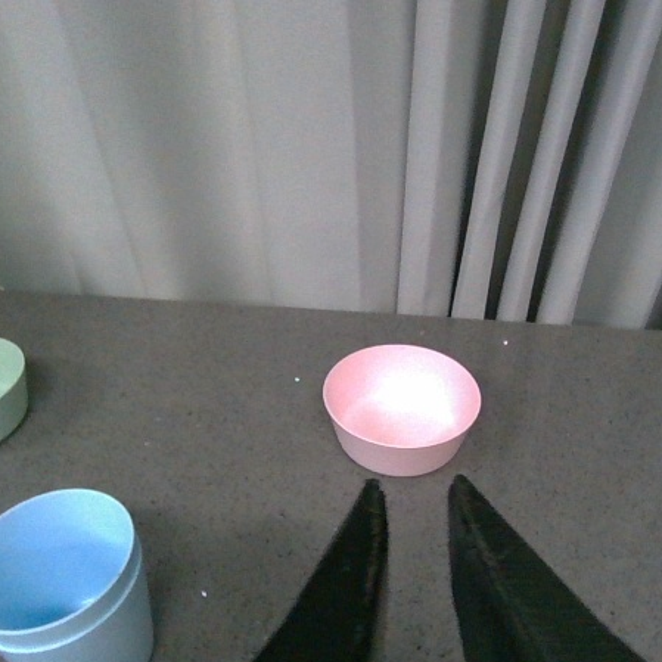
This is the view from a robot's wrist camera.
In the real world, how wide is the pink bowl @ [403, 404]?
About 11.4 centimeters across.

